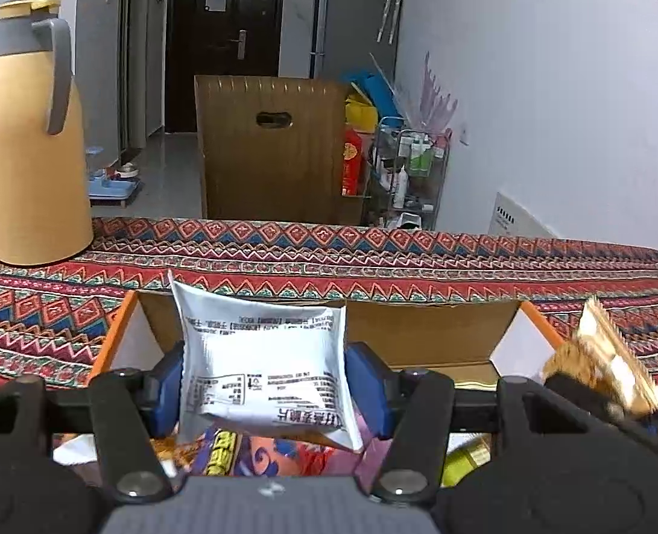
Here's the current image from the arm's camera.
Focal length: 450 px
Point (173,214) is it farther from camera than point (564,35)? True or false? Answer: true
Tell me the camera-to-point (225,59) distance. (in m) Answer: approx. 4.29 metres
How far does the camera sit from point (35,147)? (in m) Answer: approx. 0.40 metres
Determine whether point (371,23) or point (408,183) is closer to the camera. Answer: point (408,183)
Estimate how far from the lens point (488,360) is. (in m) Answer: approx. 0.40 metres
